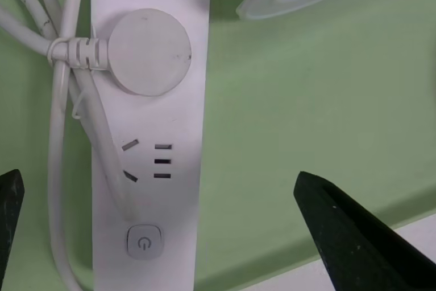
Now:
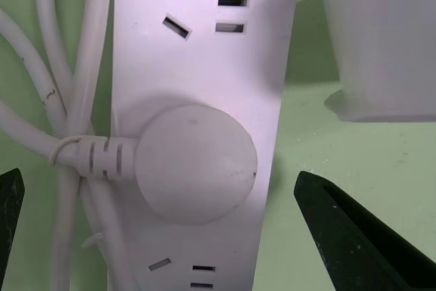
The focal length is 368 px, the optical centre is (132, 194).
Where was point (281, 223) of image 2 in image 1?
[226, 130]
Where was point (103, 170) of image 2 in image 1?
[86, 57]
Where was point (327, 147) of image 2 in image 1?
[254, 67]
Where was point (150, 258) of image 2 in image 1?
[122, 140]
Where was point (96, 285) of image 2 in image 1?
[84, 191]
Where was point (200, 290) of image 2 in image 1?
[162, 165]
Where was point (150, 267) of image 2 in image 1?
[123, 147]
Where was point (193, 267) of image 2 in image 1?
[155, 146]
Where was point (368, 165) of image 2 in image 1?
[286, 79]
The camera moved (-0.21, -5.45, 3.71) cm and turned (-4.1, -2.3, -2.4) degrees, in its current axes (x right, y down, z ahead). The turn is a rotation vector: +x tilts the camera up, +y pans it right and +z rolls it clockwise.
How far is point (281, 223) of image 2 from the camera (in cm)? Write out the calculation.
In image 1: (226, 130)
Lens distortion: small
Without the rotation = (226, 130) rotated by (4.1, 2.3, 2.4) degrees = (247, 106)
Shift in y = 106 - 223 = -117 px
Pixels from centre = 106 - 194 = -88 px
Depth = (focal length × move down - pixels from centre × move ahead) / shift = (368 × (-5.45) - (-88) × 3.71) / (-117) = (-2005.6 - (-326.48)) / (-117) = -1679.12 / (-117) = 14.4 cm
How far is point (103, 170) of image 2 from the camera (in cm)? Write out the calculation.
In image 1: (86, 57)
Lens distortion: small
Without the rotation = (86, 57) rotated by (4.1, 2.3, 2.4) degrees = (106, 25)
Shift in y = 25 - 170 = -145 px
Pixels from centre = 25 - 194 = -169 px
Depth = (focal length × move down - pixels from centre × move ahead) / shift = (368 × (-5.45) - (-169) × 3.71) / (-145) = (-2005.6 - (-626.99)) / (-145) = -1378.61 / (-145) = 9.5 cm
